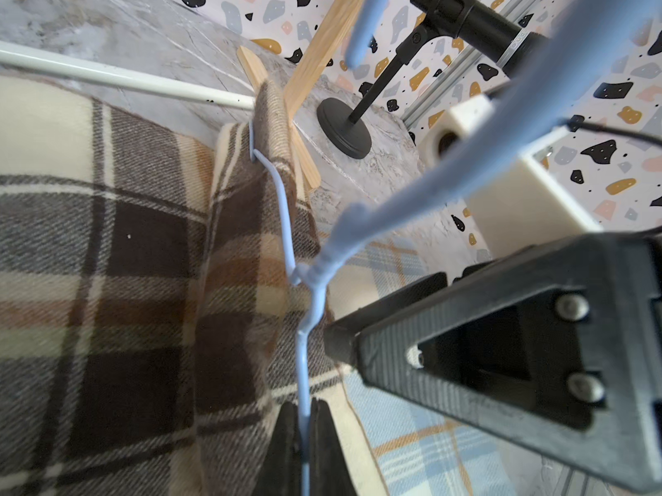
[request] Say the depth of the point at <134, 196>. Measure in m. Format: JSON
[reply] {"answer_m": 0.165}
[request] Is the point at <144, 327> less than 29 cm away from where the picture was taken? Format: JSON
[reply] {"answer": true}
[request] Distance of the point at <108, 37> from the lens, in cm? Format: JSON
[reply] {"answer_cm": 25.9}
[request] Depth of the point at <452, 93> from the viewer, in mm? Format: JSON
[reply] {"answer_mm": 698}
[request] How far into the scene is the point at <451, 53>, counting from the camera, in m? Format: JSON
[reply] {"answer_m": 0.647}
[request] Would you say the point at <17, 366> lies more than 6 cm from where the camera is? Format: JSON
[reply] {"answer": true}
